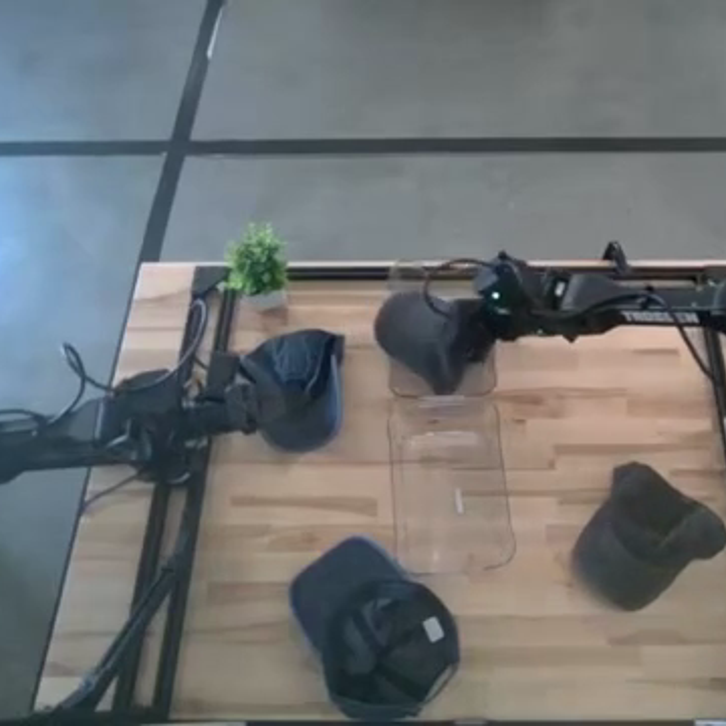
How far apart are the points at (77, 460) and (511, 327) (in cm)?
64.6
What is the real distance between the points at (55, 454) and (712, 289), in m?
0.90
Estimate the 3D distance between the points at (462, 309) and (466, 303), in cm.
1.2
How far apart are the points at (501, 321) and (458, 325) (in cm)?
6.5
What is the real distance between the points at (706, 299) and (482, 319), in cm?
33.3
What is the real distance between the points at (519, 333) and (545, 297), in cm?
9.8
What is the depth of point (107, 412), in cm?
83.2
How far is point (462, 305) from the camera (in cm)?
93.2
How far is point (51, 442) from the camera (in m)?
0.84
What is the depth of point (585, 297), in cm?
80.9
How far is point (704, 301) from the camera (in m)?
0.72
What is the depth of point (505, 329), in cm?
95.0
